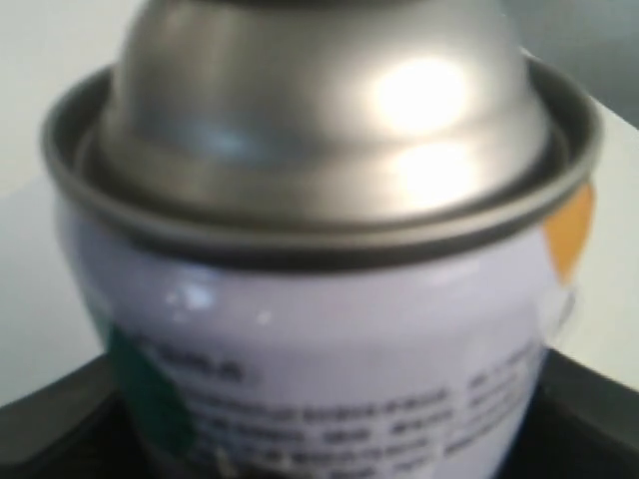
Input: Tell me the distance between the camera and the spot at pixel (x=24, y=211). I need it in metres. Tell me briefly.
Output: Approximately 0.290 metres.
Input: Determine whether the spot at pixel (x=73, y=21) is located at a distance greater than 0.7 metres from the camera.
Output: no
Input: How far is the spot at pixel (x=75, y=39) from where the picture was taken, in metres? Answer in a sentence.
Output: The depth is 0.366 metres.
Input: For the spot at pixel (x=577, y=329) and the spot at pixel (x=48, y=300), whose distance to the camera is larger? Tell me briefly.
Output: Looks like the spot at pixel (x=577, y=329).
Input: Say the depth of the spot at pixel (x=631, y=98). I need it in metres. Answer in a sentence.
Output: Its depth is about 0.615 metres.
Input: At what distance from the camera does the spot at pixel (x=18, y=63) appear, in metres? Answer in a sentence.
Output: I'd say 0.347 metres.
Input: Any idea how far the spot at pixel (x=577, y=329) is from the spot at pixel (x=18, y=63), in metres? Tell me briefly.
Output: approx 0.423 metres
